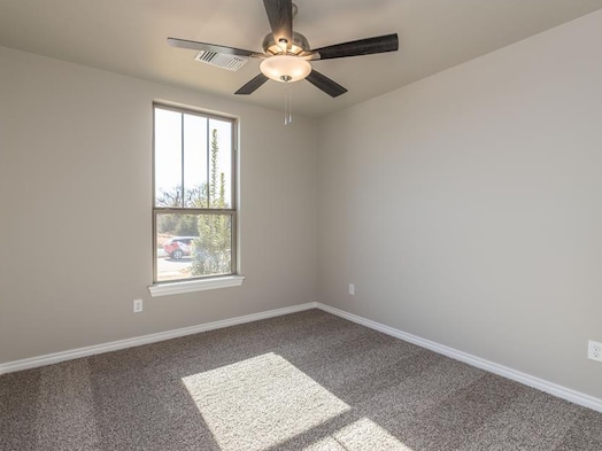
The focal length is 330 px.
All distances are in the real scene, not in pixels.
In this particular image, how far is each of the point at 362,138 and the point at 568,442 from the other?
3.02 meters

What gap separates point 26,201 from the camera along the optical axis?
272 centimetres

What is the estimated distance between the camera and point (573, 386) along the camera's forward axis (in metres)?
2.14

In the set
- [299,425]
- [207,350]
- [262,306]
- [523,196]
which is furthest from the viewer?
[262,306]

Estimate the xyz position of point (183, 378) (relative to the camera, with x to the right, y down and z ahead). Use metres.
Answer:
(-0.89, 1.16, 2.54)

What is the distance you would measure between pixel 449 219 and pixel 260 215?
82.9 inches

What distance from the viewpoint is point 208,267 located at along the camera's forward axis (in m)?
3.69

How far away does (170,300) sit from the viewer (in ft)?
11.0

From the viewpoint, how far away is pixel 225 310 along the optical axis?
371 cm

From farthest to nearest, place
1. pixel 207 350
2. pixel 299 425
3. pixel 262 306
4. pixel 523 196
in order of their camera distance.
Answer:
pixel 262 306 → pixel 207 350 → pixel 523 196 → pixel 299 425

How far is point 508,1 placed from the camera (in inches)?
77.6

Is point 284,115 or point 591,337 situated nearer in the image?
point 591,337

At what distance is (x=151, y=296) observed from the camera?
3267mm

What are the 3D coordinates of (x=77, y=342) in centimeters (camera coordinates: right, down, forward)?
(-193, 102, 292)

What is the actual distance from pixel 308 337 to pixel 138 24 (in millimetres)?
2974

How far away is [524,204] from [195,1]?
263 centimetres

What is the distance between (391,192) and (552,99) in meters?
1.52

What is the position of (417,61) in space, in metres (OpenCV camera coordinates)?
(0.98, -1.37, 2.71)

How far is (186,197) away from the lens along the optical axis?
11.6ft

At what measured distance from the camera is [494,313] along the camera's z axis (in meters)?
2.56

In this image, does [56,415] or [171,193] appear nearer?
[56,415]

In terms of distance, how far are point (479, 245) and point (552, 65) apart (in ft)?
4.49
